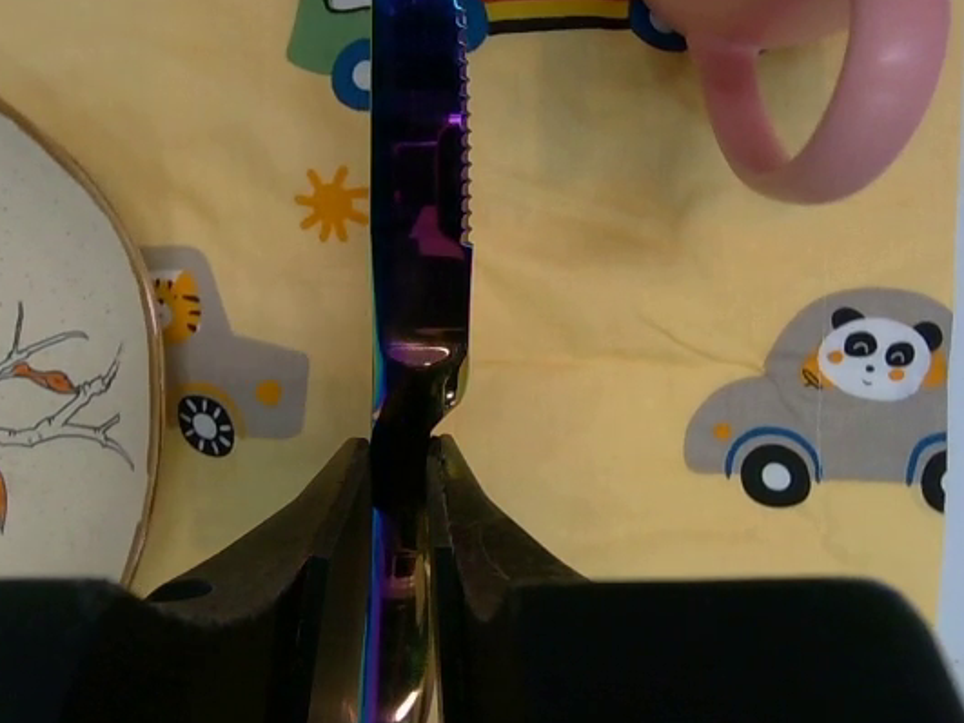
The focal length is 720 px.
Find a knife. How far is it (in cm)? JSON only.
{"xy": [418, 188], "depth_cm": 13.1}
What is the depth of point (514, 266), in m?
0.19
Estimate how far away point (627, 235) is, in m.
0.19
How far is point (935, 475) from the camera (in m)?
0.19
